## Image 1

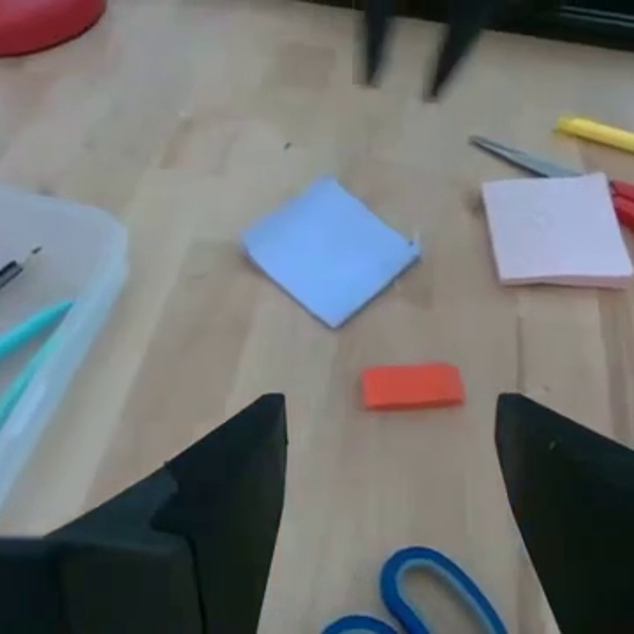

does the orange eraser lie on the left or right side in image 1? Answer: Right.
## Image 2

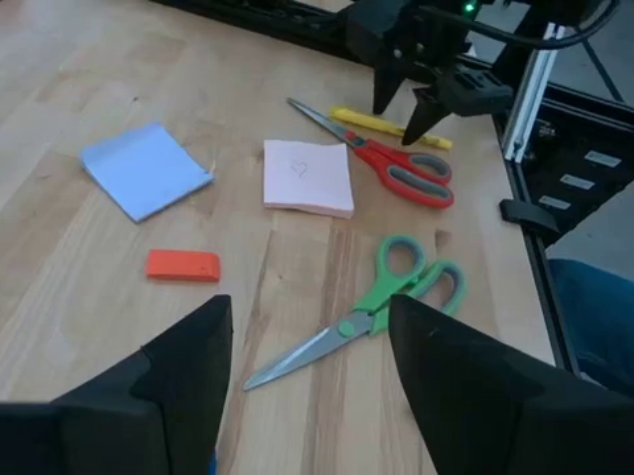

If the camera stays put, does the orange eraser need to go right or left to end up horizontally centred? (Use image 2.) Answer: Right.
